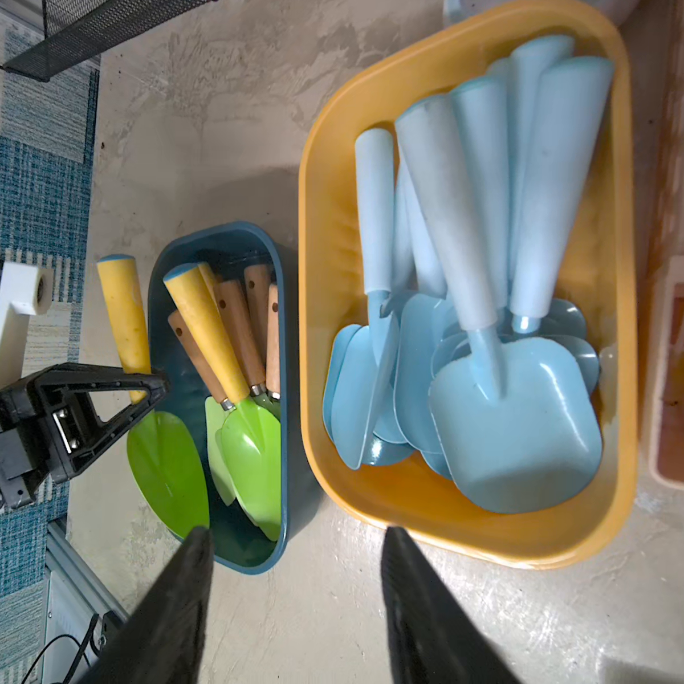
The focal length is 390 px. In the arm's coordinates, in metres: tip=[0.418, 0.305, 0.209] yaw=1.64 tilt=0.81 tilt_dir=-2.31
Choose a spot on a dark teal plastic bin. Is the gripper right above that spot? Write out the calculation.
Dark teal plastic bin: pixel (226, 232)
Spot straight below the gripper: (449, 460)
Error right in the picture ≈ -0.156 m
Error up in the picture ≈ 0.144 m
Picture right, in the arm's axes = (cos(yaw), sin(yaw)) = (cos(1.64), sin(1.64)) = (-0.069, 0.998)
Picture up, in the arm's axes = (-sin(yaw), cos(yaw)) = (-0.998, -0.069)
Move = error right × picture right + error up × picture up = -0.156 × (-0.069, 0.998) + 0.144 × (-0.998, -0.069) = (-0.133, -0.166) m
Goal = tip + move = (0.418, 0.305) + (-0.133, -0.166) = (0.285, 0.139) m
Distance to move = √((-0.133)² + (-0.166)²) = 0.213 m
Lined up (within 0.02 m)? 0.213 ≥ 0.02, so no
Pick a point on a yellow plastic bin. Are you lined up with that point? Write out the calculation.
Yellow plastic bin: pixel (308, 267)
Spot straight below the gripper: (449, 460)
Error right in the picture ≈ -0.081 m
Error up in the picture ≈ 0.108 m
Picture right, in the arm's axes = (cos(yaw), sin(yaw)) = (cos(1.64), sin(1.64)) = (-0.069, 0.998)
Picture up, in the arm's axes = (-sin(yaw), cos(yaw)) = (-0.998, -0.069)
Move = error right × picture right + error up × picture up = -0.081 × (-0.069, 0.998) + 0.108 × (-0.998, -0.069) = (-0.102, -0.088) m
Goal = tip + move = (0.418, 0.305) + (-0.102, -0.088) = (0.316, 0.217) m
Distance to move = √((-0.102)² + (-0.088)²) = 0.135 m
Lined up (within 0.02 m)? 0.135 ≥ 0.02, so no
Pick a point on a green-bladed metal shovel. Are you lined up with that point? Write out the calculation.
Green-bladed metal shovel: pixel (125, 320)
Spot straight below the gripper: (449, 460)
Error right in the picture ≈ -0.202 m
Error up in the picture ≈ 0.078 m
Picture right, in the arm's axes = (cos(yaw), sin(yaw)) = (cos(1.64), sin(1.64)) = (-0.069, 0.998)
Picture up, in the arm's axes = (-sin(yaw), cos(yaw)) = (-0.998, -0.069)
Move = error right × picture right + error up × picture up = -0.202 × (-0.069, 0.998) + 0.078 × (-0.998, -0.069) = (-0.064, -0.207) m
Goal = tip + move = (0.418, 0.305) + (-0.064, -0.207) = (0.354, 0.098) m
Distance to move = √((-0.064)² + (-0.207)²) = 0.217 m
Lined up (within 0.02 m)? 0.217 ≥ 0.02, so no
